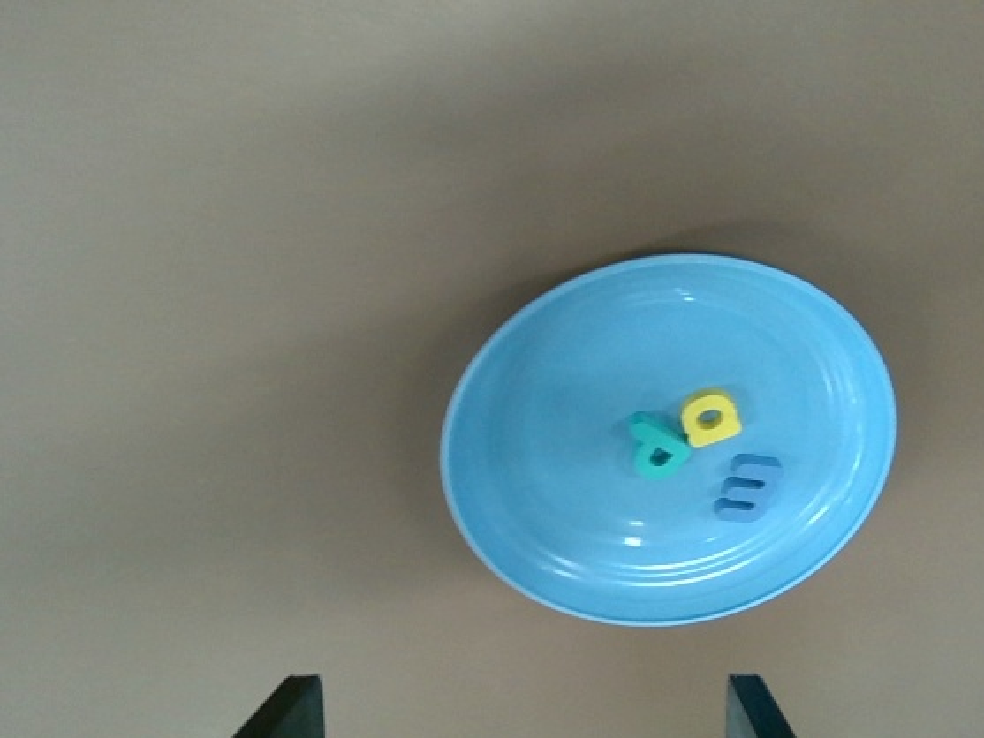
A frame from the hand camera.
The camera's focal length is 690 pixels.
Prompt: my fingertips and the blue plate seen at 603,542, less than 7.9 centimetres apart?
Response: no

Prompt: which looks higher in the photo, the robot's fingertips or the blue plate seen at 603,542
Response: the blue plate seen at 603,542

